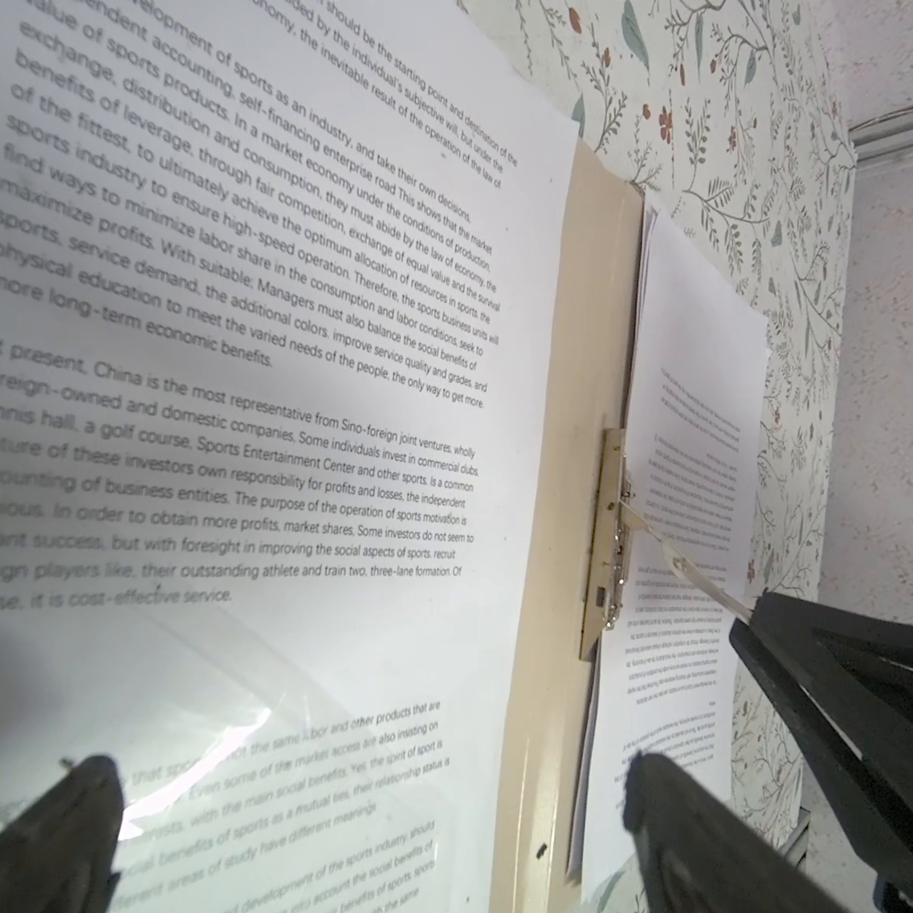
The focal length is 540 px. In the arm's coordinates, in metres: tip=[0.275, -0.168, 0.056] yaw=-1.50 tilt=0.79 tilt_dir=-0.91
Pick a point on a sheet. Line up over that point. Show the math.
Sheet: pixel (103, 453)
Going straight down, the gripper lands at: (238, 685)
Error right in the picture ≈ -0.029 m
Error up in the picture ≈ 0.054 m
Picture right, in the arm's axes = (cos(yaw), sin(yaw)) = (cos(-1.50), sin(-1.50)) = (0.071, -0.997)
Picture up, in the arm's axes = (-sin(yaw), cos(yaw)) = (0.997, 0.071)
Move = error right * picture right + error up * picture up = -0.029 * (0.071, -0.997) + 0.054 * (0.997, 0.071) = (0.052, 0.033) m
Goal = tip + move = (0.275, -0.168) + (0.052, 0.033) = (0.327, -0.135) m
Length of the move = sqrt(0.052^2 + 0.033^2) = 0.062 m
Already lined up (within 0.02 m)? 0.062 >= 0.02, so no
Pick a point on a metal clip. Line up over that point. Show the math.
Metal clip: pixel (612, 536)
Going straight down, the gripper lands at: (238, 685)
Error right in the picture ≈ 0.179 m
Error up in the picture ≈ 0.016 m
Picture right, in the arm's axes = (cos(yaw), sin(yaw)) = (cos(-1.50), sin(-1.50)) = (0.071, -0.997)
Picture up, in the arm's axes = (-sin(yaw), cos(yaw)) = (0.997, 0.071)
Move = error right * picture right + error up * picture up = 0.179 * (0.071, -0.997) + 0.016 * (0.997, 0.071) = (0.029, -0.177) m
Goal = tip + move = (0.275, -0.168) + (0.029, -0.177) = (0.304, -0.345) m
Length of the move = sqrt(0.029^2 + (-0.177)^2) = 0.179 m
Already lined up (within 0.02 m)? 0.179 >= 0.02, so no
